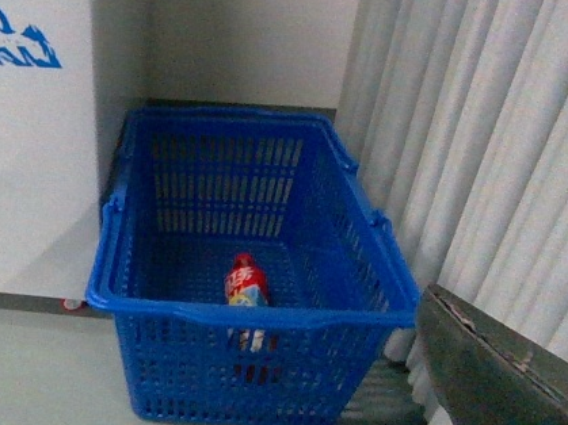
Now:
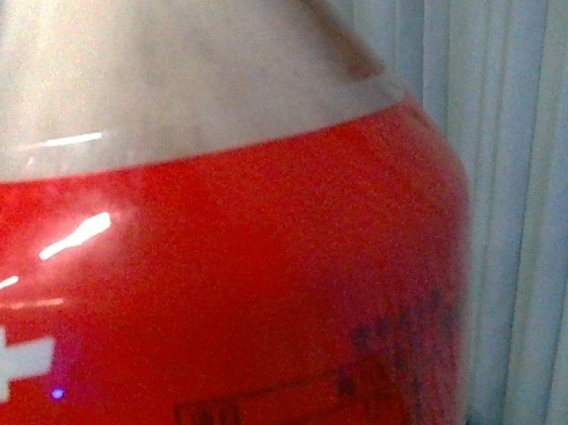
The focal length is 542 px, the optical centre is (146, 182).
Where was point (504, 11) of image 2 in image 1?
out of view
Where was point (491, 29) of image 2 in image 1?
out of view
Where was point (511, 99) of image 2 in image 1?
out of view
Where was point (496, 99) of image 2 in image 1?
out of view
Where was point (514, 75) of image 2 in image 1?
out of view
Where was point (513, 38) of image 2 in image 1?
out of view
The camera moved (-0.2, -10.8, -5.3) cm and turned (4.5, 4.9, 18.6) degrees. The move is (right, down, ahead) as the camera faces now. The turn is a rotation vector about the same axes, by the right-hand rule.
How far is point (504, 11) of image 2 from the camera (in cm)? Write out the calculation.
In image 1: out of view, so can't triangulate
Estimated depth ~ 41.2 cm
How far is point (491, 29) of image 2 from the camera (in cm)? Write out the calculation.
In image 1: out of view, so can't triangulate
Estimated depth ~ 43.0 cm
